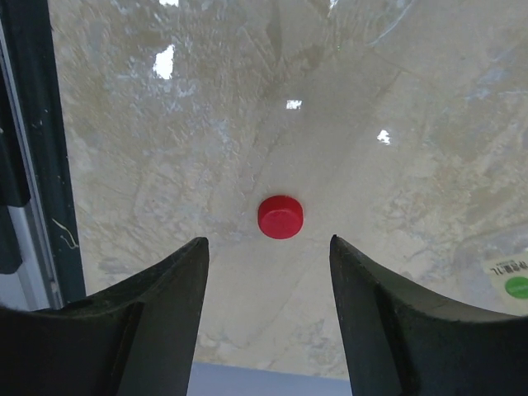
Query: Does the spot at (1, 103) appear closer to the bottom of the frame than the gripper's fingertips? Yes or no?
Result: No.
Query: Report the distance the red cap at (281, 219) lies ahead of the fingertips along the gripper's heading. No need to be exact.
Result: 5 centimeters along the approach axis.
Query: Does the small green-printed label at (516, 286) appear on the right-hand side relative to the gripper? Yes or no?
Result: Yes
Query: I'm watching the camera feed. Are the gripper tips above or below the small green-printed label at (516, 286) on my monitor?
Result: The gripper tips appear above the small green-printed label at (516, 286) in the picture.
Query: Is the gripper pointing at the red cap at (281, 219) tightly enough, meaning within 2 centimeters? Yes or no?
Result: No
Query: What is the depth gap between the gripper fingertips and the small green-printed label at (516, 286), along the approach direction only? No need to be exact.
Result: 1 centimeter from the fingertips.
